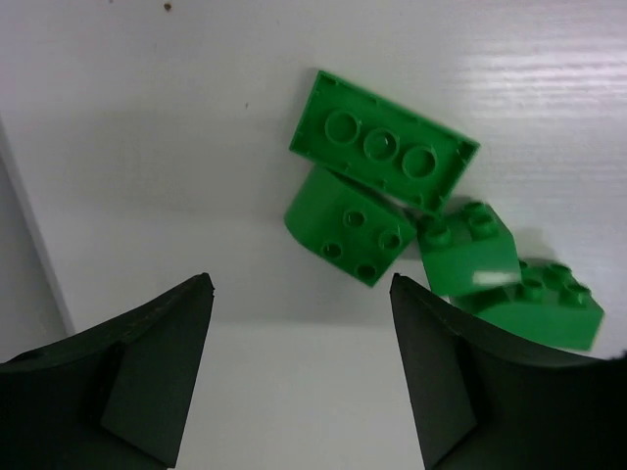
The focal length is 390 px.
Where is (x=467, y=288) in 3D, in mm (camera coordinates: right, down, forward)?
(54, 19, 137)

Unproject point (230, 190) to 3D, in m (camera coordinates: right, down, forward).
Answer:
(-0.038, -0.020, 0.168)

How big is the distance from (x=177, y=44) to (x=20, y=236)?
0.135 m

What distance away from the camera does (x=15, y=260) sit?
0.674 ft

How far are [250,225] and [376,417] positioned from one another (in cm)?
12.8

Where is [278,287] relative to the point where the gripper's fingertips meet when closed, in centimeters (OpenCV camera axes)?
(-1.2, 0.6, 3.6)

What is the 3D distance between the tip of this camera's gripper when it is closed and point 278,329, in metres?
0.056

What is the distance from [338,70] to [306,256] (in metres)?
0.079

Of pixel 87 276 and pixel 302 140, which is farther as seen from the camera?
pixel 87 276

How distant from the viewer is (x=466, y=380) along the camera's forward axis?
7.6cm

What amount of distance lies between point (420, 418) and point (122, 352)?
0.268 feet

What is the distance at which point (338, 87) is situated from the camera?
0.454ft

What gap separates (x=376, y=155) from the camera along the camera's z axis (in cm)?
14.3

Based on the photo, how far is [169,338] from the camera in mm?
108

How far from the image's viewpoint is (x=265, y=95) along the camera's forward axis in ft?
0.489

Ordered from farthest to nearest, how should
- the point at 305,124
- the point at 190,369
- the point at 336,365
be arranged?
1. the point at 336,365
2. the point at 305,124
3. the point at 190,369

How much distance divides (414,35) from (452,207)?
0.066m

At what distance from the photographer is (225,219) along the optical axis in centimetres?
17.4

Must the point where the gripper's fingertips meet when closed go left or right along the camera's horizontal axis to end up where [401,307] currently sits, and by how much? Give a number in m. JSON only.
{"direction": "right", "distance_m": 0.036}

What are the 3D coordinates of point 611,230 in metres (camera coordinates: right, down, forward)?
(0.116, -0.002, 0.150)

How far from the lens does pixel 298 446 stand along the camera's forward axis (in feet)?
0.755

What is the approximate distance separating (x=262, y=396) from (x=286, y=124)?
15.1cm

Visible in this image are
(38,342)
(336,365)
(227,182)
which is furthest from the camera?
(38,342)

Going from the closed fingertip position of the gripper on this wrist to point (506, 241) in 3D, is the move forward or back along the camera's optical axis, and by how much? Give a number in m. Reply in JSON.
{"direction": "back", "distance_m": 0.019}

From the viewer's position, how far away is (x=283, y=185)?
16.3cm

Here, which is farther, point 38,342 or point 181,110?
point 38,342
